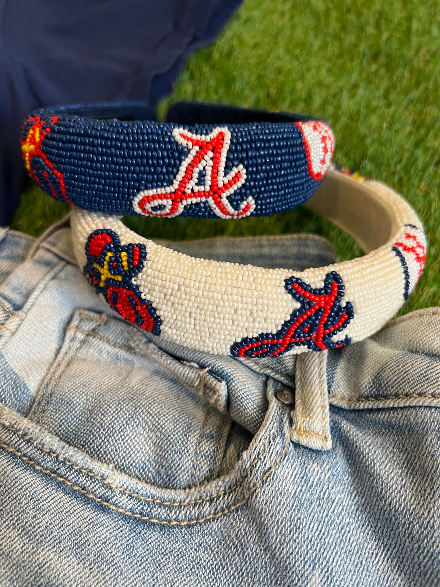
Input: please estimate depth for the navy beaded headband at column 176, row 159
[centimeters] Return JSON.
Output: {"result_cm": 20.6}
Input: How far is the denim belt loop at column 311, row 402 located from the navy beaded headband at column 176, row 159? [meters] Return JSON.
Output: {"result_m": 0.111}
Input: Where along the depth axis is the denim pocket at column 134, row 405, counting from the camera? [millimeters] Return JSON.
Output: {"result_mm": 220}
